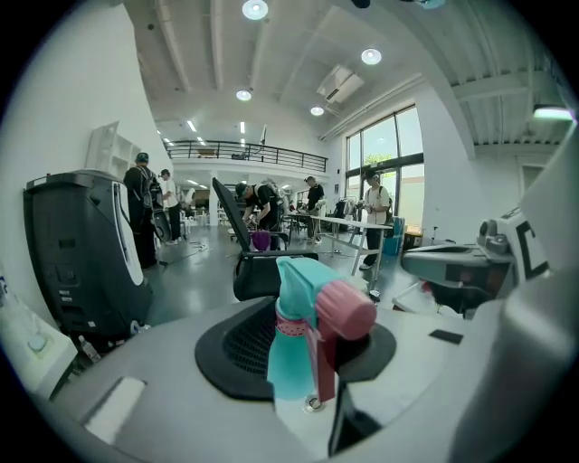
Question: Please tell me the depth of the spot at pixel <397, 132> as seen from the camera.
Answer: 3.23 m.

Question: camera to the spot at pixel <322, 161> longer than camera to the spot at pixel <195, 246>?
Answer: Yes.

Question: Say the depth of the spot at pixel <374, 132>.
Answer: 4.11 m.

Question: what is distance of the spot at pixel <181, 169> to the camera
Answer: 4.52 m.

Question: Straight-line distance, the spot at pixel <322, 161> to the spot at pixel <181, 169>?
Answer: 6.54 m.

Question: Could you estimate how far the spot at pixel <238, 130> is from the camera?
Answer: 5.41 m.

